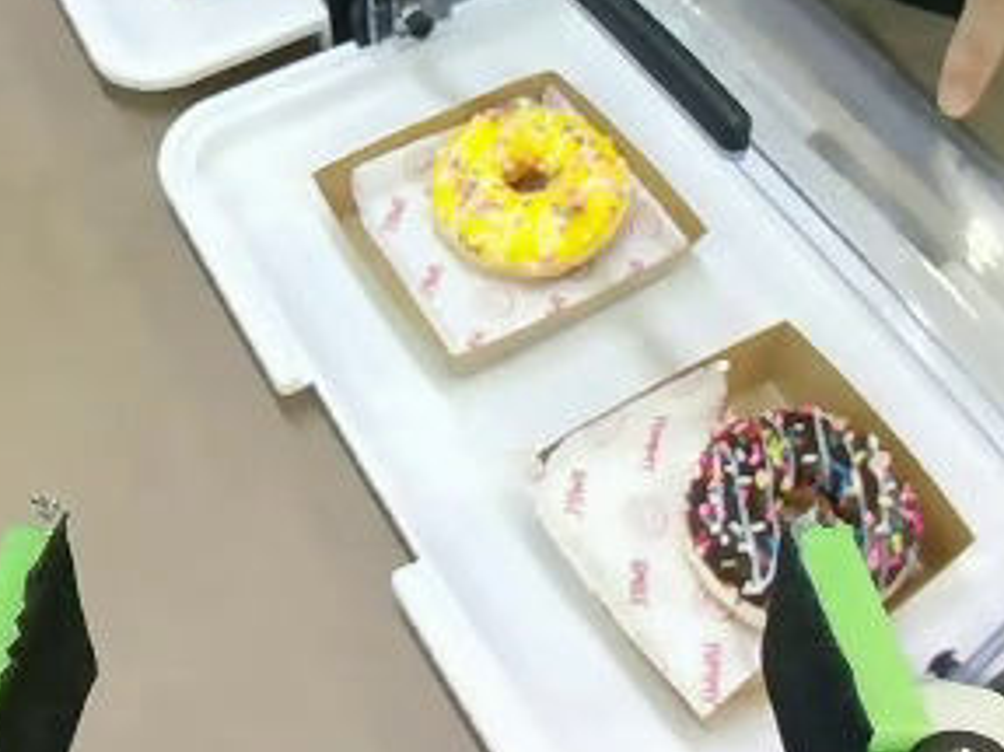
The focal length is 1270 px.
I'm curious how wide the yellow donut located at (529, 187) is. A rough figure will do. About 4 inches.
Guess how far the sprinkled donut located at (778, 466) is from the lens. A rough figure will do. About 19 inches.
What is the distance between the camera and the yellow donut located at (529, 187)? A rough figure will do. About 24 inches.
